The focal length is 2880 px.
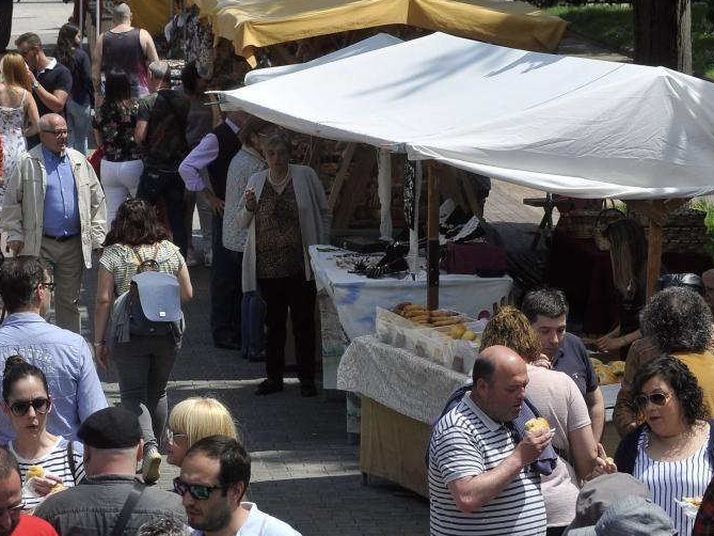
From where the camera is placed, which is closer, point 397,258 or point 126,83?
point 397,258

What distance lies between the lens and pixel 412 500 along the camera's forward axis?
53.6 feet

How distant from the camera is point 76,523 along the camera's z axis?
9.38m

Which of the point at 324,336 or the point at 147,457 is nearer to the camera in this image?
the point at 147,457

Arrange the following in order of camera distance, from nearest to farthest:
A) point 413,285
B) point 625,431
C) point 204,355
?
point 625,431 < point 413,285 < point 204,355

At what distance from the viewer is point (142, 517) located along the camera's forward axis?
9.31 meters

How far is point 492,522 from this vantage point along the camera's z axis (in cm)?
1050

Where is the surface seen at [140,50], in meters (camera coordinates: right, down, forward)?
(-2.32, -2.32, 30.76)

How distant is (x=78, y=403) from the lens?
12.4m

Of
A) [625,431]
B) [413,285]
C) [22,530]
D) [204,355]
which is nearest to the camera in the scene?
[22,530]

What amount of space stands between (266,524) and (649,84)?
6.97 meters

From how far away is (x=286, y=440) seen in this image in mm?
18352

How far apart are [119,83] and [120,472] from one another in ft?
49.3

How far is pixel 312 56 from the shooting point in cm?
2502

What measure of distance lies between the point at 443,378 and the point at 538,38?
7.72 m

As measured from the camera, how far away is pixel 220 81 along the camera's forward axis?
26650 millimetres

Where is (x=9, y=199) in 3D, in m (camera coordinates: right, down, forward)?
(-2.29, -0.45, 18.95)

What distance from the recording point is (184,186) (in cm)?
2455

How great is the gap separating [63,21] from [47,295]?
46.1 m

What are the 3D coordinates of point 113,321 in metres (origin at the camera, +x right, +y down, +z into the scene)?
(-1.34, 0.30, 15.87)

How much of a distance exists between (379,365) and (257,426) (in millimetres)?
2491

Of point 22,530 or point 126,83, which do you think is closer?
point 22,530

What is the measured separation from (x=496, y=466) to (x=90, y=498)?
164 centimetres
